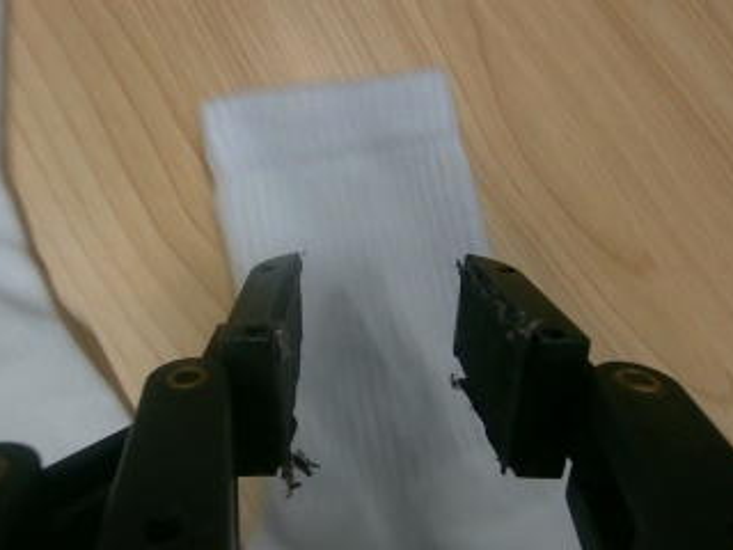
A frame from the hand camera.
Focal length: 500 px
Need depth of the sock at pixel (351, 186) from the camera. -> It's about 14.0 cm away.
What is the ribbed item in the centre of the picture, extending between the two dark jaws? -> A white sock
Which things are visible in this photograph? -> The photograph shows a white ribbed sock, part of another white fabric item, a wooden surface and two black gripper jaws.
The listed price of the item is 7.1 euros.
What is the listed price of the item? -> The listed price of the item is 7.1 euros.
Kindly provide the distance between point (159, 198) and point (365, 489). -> About 9.3 cm apart.
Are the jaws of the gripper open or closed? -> Open
